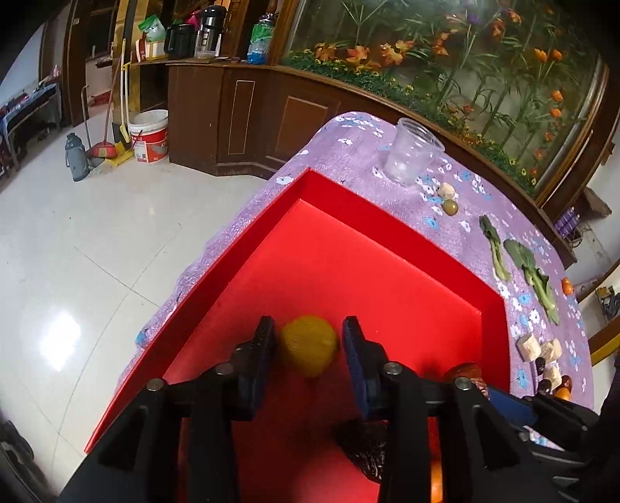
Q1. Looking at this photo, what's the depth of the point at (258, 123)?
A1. Approx. 121.3 cm

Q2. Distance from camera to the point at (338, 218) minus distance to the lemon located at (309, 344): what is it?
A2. Approx. 10.1 cm

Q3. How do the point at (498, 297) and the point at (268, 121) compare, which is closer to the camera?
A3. The point at (498, 297)

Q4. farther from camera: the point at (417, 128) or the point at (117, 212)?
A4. The point at (117, 212)

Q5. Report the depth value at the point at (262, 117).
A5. Approx. 117.8 cm

